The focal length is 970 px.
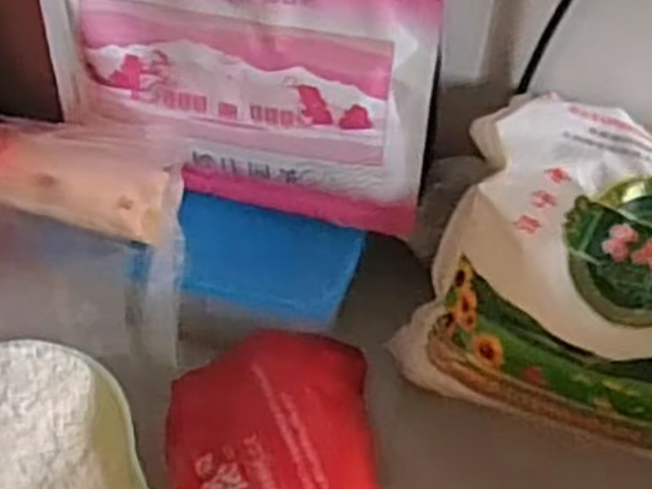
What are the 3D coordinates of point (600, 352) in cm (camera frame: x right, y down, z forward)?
(15.1, 6.0, 54.0)

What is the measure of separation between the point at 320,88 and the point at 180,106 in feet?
0.297

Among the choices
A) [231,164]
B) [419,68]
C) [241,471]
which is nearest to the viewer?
[241,471]

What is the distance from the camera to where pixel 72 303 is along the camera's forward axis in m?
0.577

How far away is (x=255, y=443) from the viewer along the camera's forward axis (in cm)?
51.8

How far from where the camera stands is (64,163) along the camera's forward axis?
581mm

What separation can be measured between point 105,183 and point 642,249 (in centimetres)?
31.3

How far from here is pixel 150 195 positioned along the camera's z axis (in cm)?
58.4

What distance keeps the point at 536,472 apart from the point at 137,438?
0.288 metres

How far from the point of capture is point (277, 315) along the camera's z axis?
59.8 centimetres

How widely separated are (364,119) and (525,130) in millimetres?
94

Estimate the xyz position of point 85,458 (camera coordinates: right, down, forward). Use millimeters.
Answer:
(-134, 119, 537)

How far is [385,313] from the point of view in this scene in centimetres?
64.8

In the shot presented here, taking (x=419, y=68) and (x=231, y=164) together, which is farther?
(x=231, y=164)

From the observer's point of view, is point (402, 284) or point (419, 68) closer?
point (419, 68)

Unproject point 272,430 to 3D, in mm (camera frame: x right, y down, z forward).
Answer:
(-29, 100, 521)

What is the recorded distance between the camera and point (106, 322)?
0.577m

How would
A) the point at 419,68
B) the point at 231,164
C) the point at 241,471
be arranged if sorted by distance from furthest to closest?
the point at 231,164
the point at 419,68
the point at 241,471

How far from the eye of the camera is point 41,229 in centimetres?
57.6

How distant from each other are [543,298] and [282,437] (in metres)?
0.165

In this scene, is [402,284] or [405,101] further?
[402,284]

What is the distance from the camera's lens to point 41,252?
22.70 inches

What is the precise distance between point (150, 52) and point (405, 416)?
30.4 centimetres
